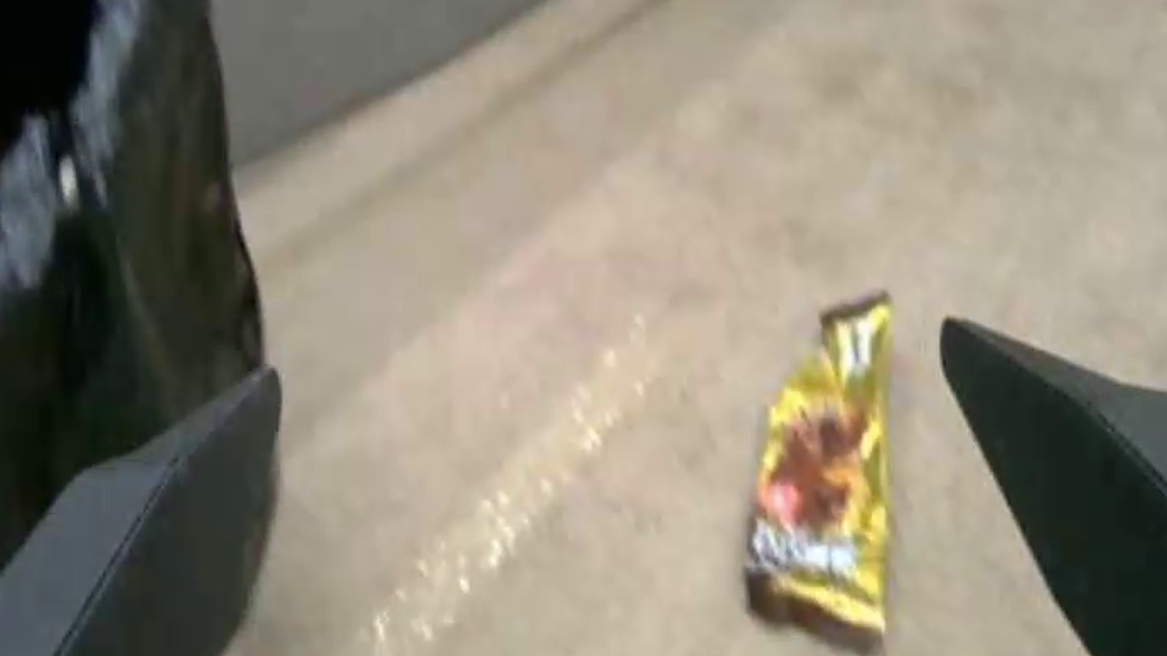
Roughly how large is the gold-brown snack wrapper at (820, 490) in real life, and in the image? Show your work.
True size ≈ 19.3 cm
Edge pixels: (813, 627), (831, 310)
Size in pixels = sqrt((831 - 813)^2 + (627 - 310)^2) = 318 px
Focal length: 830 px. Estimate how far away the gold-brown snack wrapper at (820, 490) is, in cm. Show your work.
Depth = focal length * true size / size in pixels = 830 * 19.3 / 318 = 50.4 cm
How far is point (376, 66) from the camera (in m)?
0.971
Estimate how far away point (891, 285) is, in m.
0.617
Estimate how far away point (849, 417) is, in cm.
50.5
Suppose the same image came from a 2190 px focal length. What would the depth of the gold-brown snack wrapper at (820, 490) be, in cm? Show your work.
Depth = focal length * true size / size in pixels = 2190 * 19.3 / 318 = 132.9 cm
